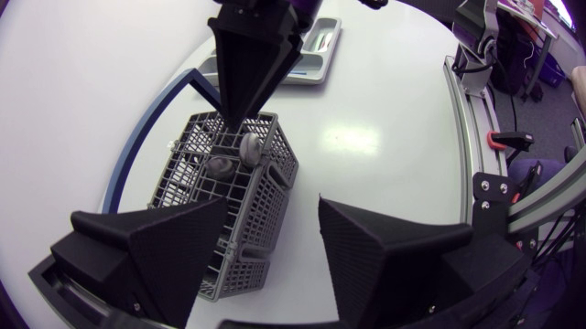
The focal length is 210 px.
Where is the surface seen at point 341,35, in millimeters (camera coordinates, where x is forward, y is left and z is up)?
(494, -158, 314)

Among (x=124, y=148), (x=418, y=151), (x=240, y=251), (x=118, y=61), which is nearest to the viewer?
(x=124, y=148)

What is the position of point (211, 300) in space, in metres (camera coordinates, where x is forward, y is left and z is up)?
(0.150, 0.069, -0.144)

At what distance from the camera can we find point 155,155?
18.64 inches

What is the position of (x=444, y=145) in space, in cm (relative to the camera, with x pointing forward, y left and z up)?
(26.7, -26.3, 0.6)

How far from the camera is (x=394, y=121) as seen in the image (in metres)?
0.320

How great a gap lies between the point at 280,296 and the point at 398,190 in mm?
225

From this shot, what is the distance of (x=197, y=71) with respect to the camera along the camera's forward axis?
198 mm

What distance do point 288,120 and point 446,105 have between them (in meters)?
0.312

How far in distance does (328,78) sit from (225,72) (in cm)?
33.4

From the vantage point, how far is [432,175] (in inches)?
9.99

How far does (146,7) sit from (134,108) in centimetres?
39.2

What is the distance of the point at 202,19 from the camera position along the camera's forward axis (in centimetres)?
77.9

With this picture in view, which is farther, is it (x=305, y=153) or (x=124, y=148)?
(x=305, y=153)

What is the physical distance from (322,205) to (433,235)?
2.44 inches

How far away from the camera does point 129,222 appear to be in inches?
1.72

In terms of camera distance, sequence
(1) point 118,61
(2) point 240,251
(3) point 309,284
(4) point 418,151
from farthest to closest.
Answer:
(1) point 118,61 > (4) point 418,151 > (3) point 309,284 > (2) point 240,251

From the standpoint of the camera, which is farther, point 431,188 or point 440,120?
point 440,120

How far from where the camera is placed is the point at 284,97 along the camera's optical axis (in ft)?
1.396

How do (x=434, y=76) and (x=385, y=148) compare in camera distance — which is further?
(x=434, y=76)

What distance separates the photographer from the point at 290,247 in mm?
271

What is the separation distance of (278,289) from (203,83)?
0.284 m

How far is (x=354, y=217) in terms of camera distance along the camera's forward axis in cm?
6.6
